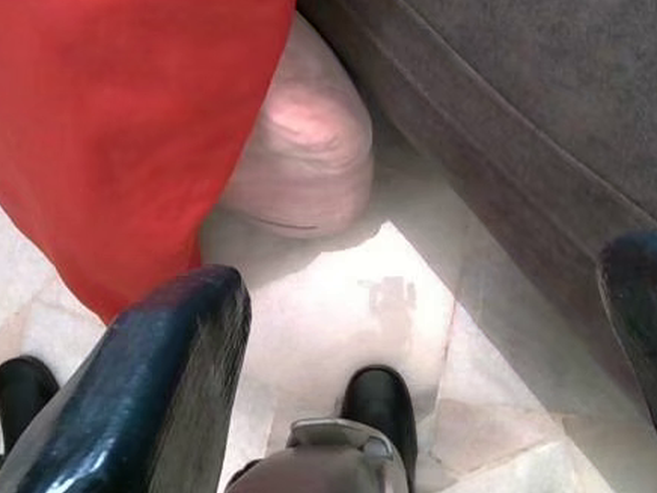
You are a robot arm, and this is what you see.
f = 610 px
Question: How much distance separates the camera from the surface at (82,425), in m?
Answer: Looks like 0.058 meters.

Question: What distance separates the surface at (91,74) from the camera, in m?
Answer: Somewhere near 0.247 meters.

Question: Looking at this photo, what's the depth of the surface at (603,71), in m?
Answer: Its depth is about 0.224 meters.

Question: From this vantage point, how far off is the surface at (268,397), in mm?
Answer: Somewhere near 646 millimeters.

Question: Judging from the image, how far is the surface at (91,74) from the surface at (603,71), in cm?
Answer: About 20.2 centimeters.

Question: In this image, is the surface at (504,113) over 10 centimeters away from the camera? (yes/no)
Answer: yes

